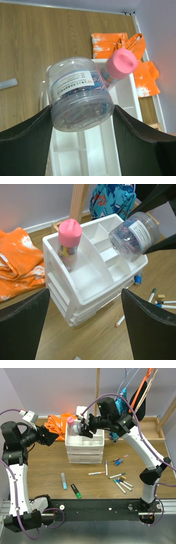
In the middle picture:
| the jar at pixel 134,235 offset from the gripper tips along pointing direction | 8.9 cm |
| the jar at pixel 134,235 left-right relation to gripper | right |
